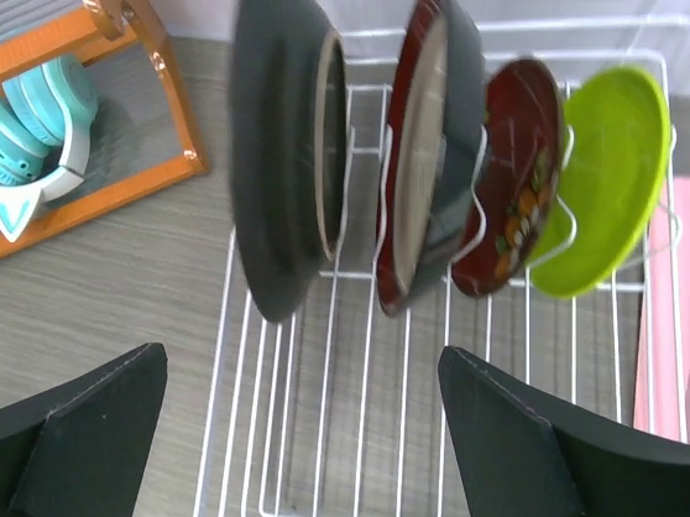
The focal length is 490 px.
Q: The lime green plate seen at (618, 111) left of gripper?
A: No.
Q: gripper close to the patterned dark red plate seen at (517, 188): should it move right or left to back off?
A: Left.
